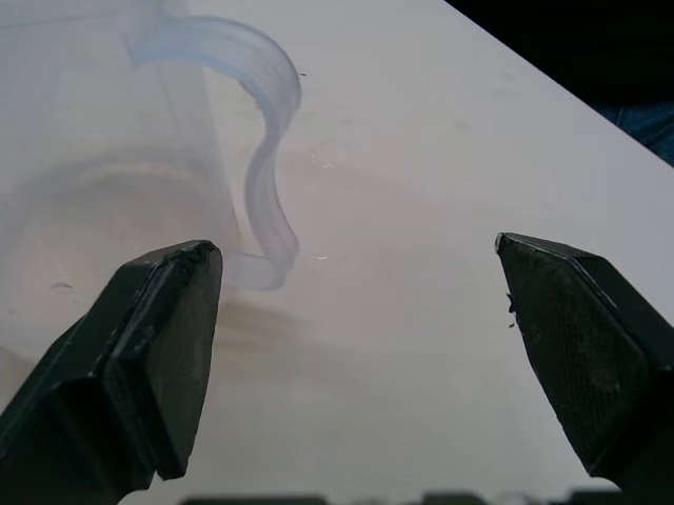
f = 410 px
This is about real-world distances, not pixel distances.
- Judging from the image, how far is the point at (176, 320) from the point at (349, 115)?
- 8.0in.
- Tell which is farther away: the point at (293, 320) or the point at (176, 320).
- The point at (293, 320).
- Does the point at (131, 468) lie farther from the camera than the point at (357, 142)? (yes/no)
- No.
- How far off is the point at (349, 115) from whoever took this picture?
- 9.7in.
